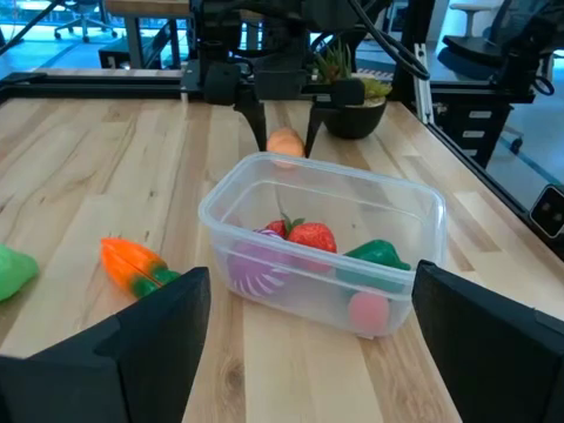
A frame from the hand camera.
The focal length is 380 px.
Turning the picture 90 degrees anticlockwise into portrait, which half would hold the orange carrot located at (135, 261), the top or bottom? bottom
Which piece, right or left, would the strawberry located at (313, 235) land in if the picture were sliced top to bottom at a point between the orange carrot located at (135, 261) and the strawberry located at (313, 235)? right
